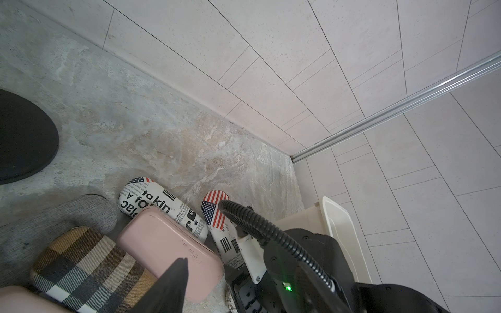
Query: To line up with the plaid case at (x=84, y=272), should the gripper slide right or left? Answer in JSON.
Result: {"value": "left"}
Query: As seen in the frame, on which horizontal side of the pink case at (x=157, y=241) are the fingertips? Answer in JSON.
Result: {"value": "right"}
